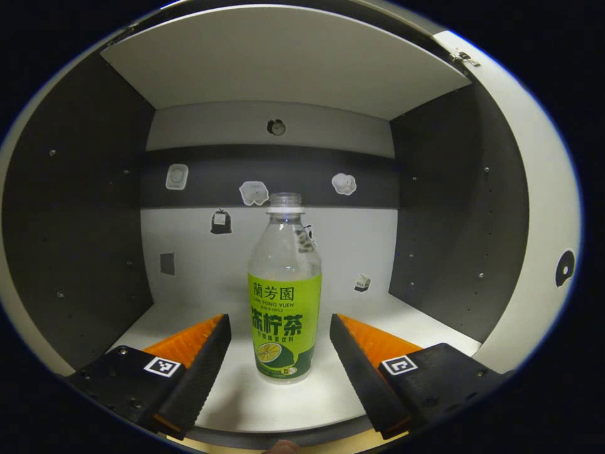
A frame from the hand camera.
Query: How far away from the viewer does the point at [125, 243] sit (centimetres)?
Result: 21.1 centimetres
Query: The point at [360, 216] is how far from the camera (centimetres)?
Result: 36.0 centimetres
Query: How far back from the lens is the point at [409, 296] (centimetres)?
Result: 33.2 centimetres
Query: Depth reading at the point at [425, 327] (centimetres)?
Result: 24.2 centimetres
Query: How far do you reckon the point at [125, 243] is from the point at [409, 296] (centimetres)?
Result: 50.1 centimetres
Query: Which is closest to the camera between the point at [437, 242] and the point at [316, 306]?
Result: the point at [316, 306]
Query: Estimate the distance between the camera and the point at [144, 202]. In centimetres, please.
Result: 25.8 centimetres
